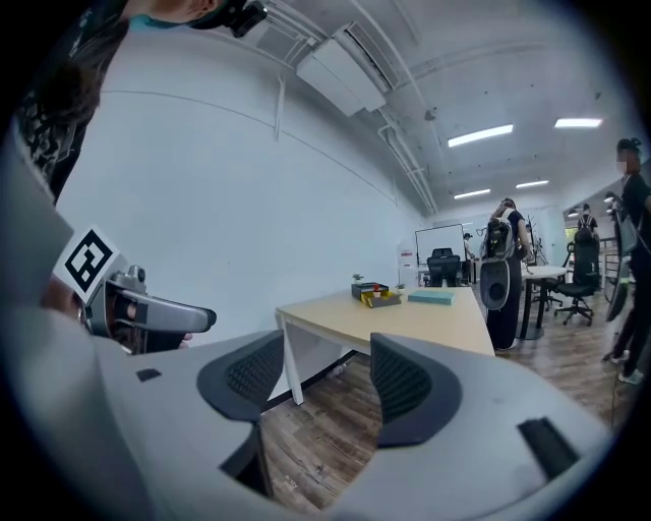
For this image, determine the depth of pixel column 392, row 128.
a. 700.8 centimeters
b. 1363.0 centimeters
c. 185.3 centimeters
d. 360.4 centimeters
c
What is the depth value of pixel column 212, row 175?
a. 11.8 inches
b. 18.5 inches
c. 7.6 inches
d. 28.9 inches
d
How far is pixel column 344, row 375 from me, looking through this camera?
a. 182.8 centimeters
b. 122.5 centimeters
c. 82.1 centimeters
b
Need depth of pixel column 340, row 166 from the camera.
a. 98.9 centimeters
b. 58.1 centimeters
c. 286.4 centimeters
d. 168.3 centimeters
d
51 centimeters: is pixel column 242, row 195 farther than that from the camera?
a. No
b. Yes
b
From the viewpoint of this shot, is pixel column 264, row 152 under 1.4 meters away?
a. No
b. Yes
b
